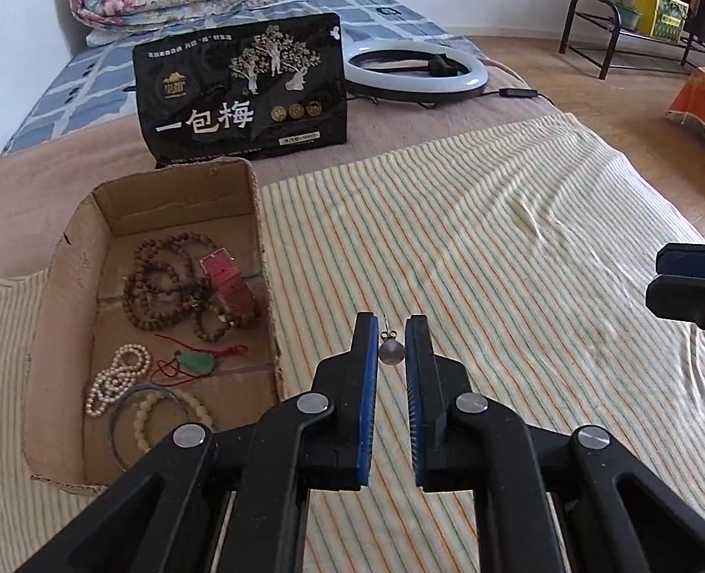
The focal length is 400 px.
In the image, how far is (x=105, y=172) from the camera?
0.422m

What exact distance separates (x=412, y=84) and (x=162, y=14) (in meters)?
0.863

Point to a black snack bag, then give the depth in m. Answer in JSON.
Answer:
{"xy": [244, 90], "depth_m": 0.384}

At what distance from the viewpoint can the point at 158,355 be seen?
10.84 inches

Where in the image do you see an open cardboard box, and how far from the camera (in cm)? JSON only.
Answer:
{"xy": [81, 231], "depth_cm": 29.3}

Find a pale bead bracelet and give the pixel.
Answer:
(165, 411)

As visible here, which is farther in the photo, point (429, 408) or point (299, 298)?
point (299, 298)

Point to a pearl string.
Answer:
[119,376]

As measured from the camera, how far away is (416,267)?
0.329m

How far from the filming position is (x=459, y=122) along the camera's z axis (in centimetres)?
48.0

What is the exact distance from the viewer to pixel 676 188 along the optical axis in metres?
0.926

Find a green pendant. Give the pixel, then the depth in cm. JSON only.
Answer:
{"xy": [196, 364], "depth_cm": 26.9}

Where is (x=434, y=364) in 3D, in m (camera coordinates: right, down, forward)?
(0.020, 0.020, 0.097)

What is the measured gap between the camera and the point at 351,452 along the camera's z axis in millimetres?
76

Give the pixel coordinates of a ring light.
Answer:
[416, 74]

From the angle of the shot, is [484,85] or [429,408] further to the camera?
[484,85]

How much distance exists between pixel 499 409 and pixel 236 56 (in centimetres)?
41.8

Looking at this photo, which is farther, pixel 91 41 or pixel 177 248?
pixel 91 41

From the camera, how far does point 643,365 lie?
10.36 inches

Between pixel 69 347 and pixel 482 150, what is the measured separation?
0.468 meters

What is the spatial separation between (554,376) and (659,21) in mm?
2239

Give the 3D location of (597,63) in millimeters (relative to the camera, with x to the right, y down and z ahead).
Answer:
(1177, -1041, 1419)

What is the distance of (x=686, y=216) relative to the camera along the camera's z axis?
33.43 inches
